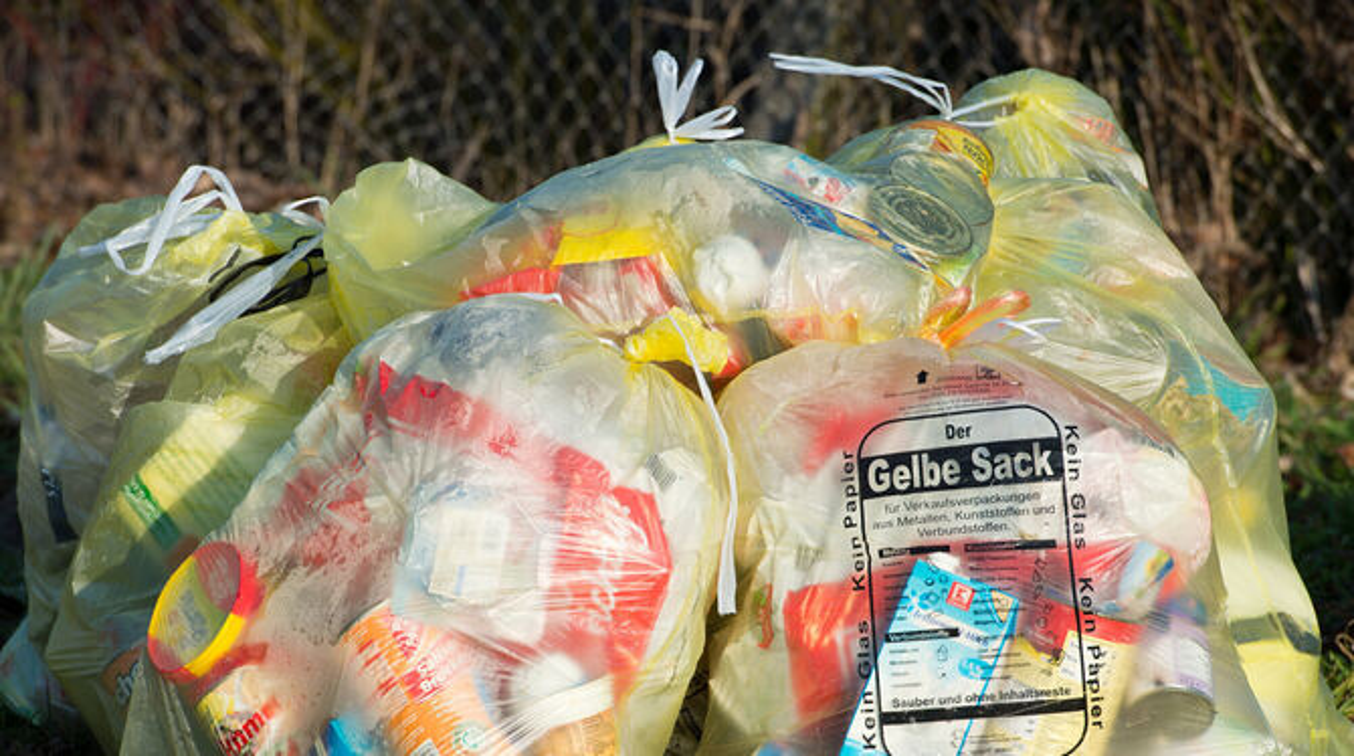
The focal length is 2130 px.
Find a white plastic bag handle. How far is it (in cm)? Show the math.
Pixel: (732, 480)
Edges: (675, 318), (736, 609)
Span in the image = √((736 - 675)² + (609 - 318)²) = 297 px
Actual span ≈ 21.0 cm
Distance = focal length × actual span / span in the image = 2130 × 21.0 / 297 = 150.6 cm
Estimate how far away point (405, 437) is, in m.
1.508
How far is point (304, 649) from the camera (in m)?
1.478
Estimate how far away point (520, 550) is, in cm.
145.7
